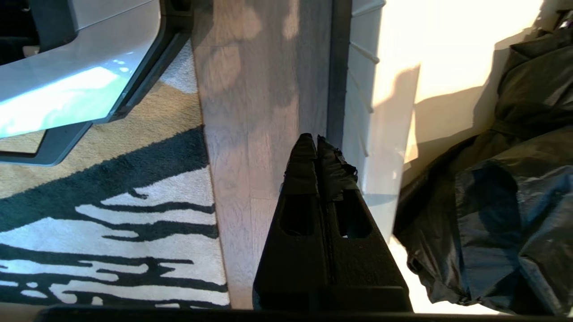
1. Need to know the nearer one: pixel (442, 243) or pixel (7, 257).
pixel (442, 243)
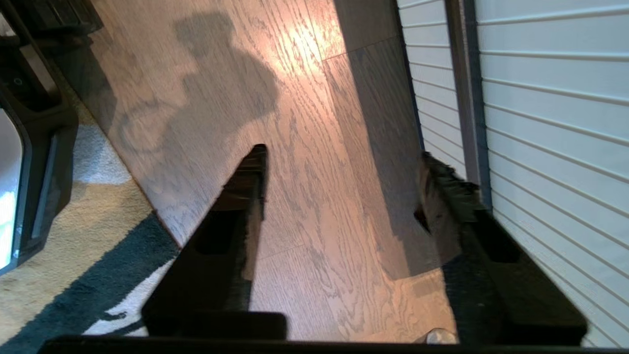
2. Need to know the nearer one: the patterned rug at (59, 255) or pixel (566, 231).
pixel (566, 231)
